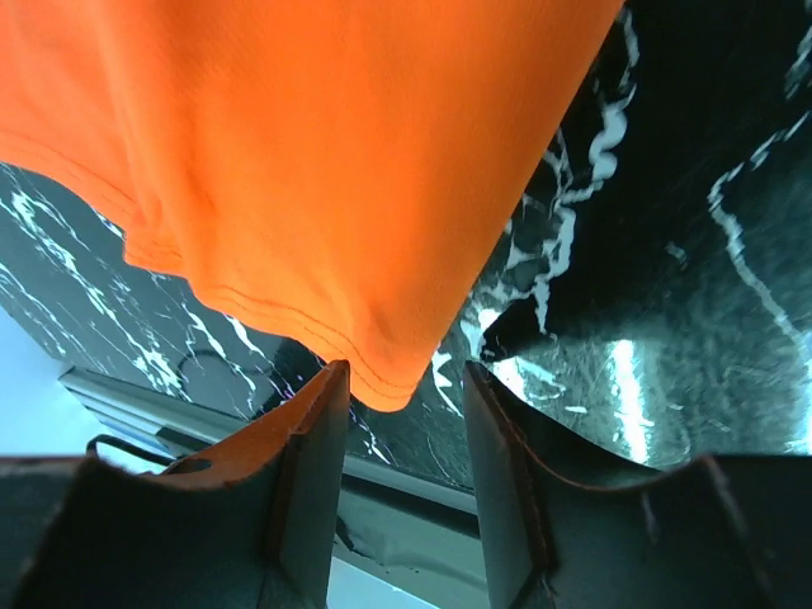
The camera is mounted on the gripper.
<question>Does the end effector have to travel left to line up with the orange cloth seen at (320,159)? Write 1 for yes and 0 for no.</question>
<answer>1</answer>
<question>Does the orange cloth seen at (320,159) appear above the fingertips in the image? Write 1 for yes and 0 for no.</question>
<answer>1</answer>
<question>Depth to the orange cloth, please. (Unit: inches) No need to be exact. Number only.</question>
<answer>5</answer>
